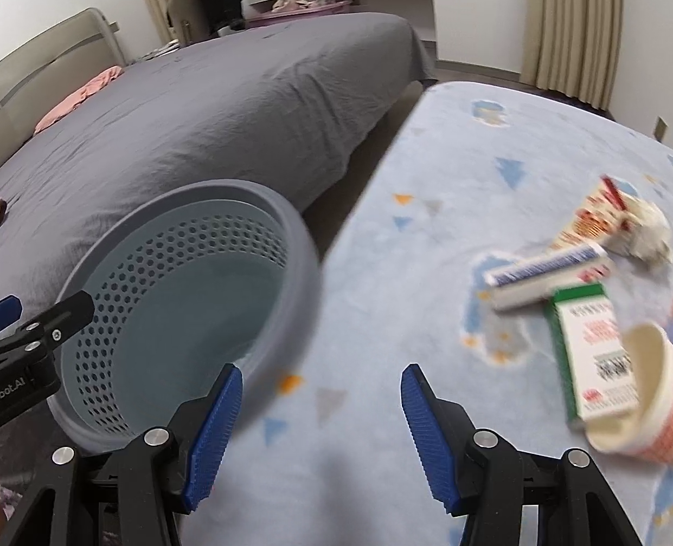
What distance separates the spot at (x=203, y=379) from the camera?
~43.6 cm
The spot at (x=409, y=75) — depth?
~99.5 cm
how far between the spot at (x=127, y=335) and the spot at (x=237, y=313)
~14.9 cm
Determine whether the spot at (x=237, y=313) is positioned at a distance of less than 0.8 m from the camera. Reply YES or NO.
YES
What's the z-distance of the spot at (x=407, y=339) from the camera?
~19.5 cm
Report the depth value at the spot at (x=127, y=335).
~32.8 cm
